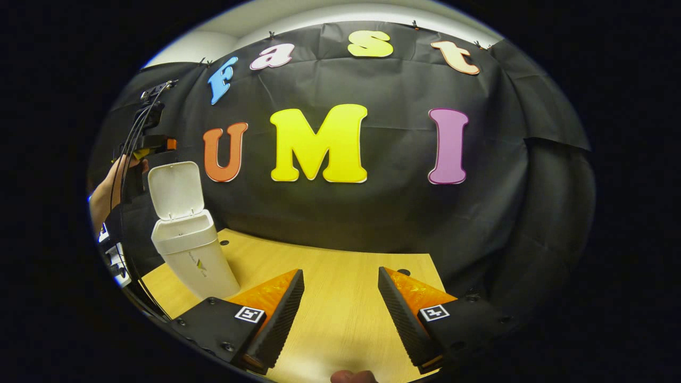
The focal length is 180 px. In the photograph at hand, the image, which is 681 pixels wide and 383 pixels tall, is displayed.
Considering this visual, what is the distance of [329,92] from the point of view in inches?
18.86

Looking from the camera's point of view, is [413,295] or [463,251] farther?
[463,251]

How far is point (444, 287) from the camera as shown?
2.058 ft

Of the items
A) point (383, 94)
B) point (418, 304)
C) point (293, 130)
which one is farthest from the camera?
point (293, 130)

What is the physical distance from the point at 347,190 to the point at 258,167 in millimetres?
359

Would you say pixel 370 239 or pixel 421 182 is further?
pixel 370 239

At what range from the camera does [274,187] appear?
608mm

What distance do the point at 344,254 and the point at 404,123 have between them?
59.5 centimetres

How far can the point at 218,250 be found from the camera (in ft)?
1.129

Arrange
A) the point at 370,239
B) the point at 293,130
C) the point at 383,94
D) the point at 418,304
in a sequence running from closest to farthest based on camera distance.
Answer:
1. the point at 418,304
2. the point at 383,94
3. the point at 293,130
4. the point at 370,239

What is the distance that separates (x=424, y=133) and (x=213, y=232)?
67.4cm

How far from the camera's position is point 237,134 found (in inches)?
22.36

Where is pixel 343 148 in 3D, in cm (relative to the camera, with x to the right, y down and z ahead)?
(1.0, -16.9, 51.2)

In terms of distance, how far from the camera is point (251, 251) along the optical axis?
63.9 centimetres

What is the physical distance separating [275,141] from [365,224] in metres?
0.472

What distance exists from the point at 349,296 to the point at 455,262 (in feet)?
1.629

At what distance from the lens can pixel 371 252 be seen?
2.177ft

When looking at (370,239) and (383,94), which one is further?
(370,239)

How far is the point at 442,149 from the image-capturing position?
0.445 m

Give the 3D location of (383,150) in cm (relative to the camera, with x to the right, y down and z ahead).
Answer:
(13.0, -15.9, 48.9)

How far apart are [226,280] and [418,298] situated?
0.515 metres

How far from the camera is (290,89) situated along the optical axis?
50.3 cm

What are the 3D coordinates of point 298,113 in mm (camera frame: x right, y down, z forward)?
(-144, -324, 510)
